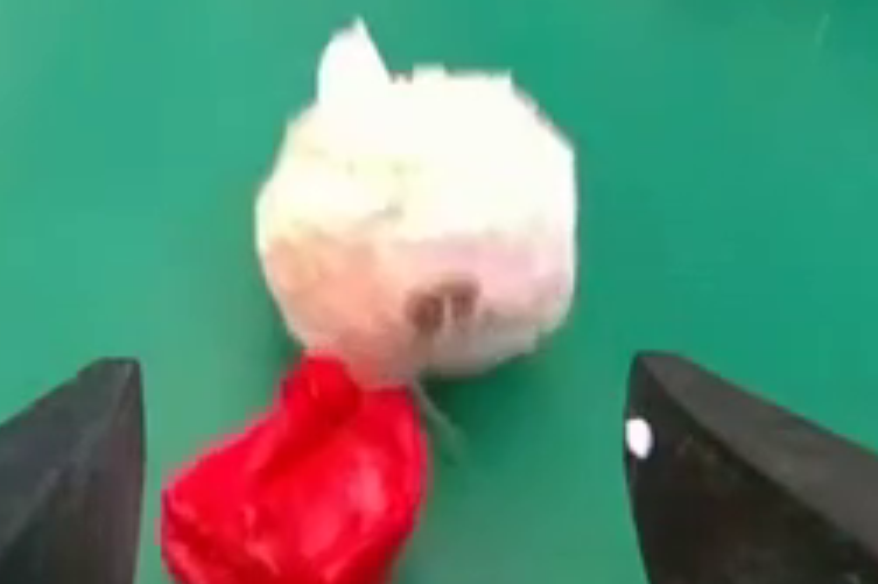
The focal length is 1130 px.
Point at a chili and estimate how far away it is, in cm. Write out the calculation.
Position in the image: (299, 512)
Opposite edges: (194, 460), (400, 548)
Size in the image = √((400 - 194)² + (548 - 460)²) = 224 px
True size ≈ 2.6 cm
Distance = focal length × true size / size in the image = 1130 × 2.6 / 224 = 13.1 cm
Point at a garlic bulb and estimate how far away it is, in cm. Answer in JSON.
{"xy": [418, 222], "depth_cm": 14.3}
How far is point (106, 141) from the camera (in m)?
0.212
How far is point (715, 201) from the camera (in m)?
0.191
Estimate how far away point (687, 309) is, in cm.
17.5
